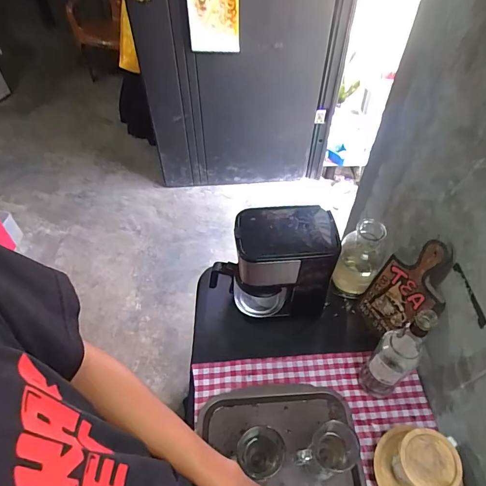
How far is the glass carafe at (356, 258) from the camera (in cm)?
88.0
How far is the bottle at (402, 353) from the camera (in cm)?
67.5
